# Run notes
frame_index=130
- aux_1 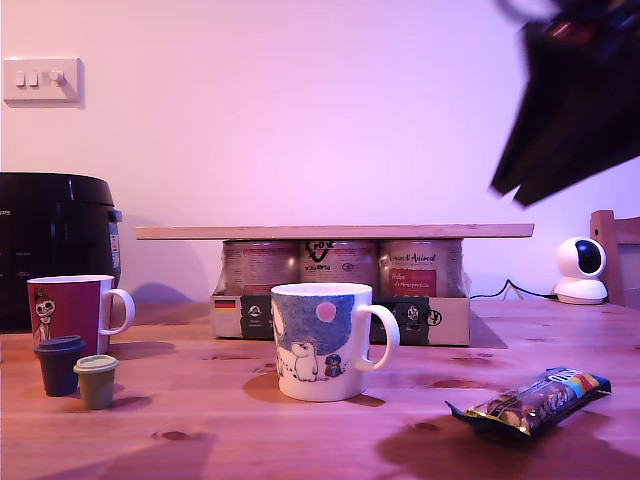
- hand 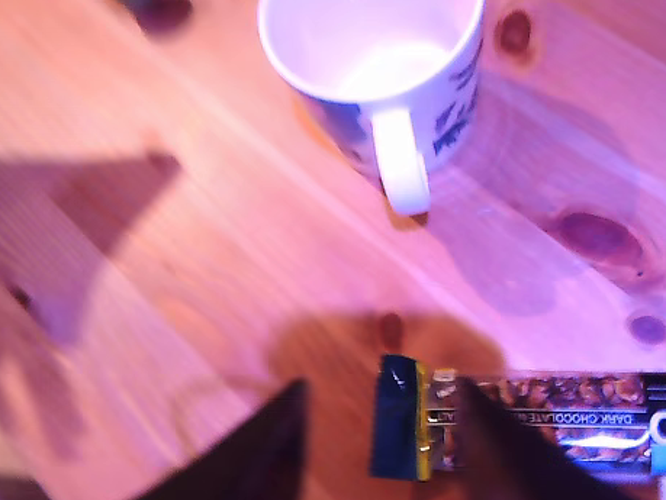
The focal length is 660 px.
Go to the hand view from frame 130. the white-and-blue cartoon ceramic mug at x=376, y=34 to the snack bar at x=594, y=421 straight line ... 19.4 centimeters.
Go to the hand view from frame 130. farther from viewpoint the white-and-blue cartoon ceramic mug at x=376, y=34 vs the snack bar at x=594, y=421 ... The white-and-blue cartoon ceramic mug.
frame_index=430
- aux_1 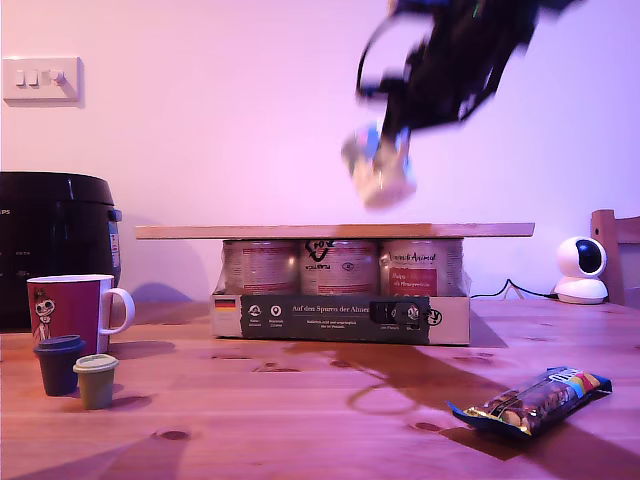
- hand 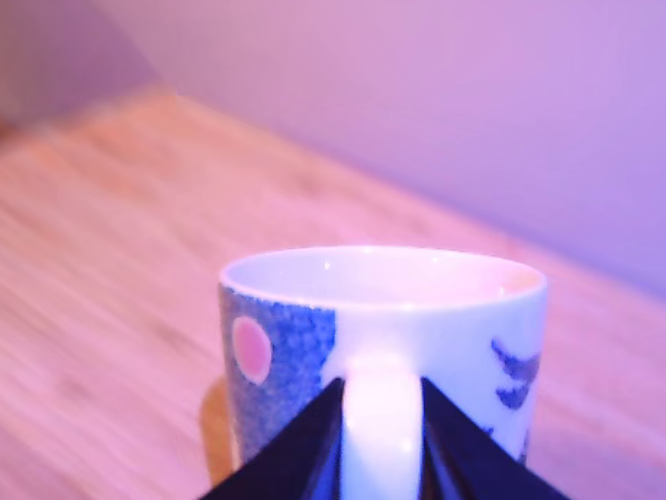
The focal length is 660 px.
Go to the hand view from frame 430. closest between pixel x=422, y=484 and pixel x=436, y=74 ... Pixel x=422, y=484.
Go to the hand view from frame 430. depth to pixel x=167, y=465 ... 24.5 centimeters.
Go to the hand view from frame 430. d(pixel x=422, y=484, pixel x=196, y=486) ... 15.2 centimeters.
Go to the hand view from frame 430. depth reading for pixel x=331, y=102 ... 51.6 centimeters.
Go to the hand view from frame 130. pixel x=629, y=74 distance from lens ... 29.9 centimeters.
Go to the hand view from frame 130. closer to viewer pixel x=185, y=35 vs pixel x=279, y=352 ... Pixel x=279, y=352.
